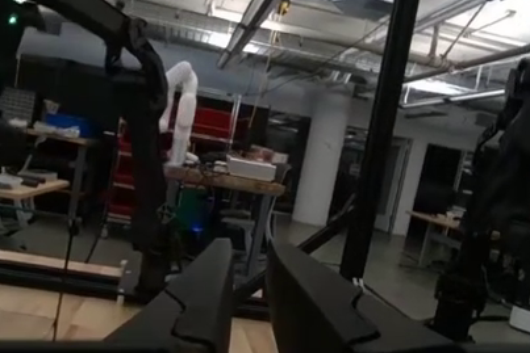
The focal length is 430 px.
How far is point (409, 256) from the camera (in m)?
4.796
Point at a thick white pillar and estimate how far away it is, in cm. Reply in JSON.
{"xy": [330, 104], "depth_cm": 508.8}
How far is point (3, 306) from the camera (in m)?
0.670
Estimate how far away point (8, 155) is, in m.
0.429
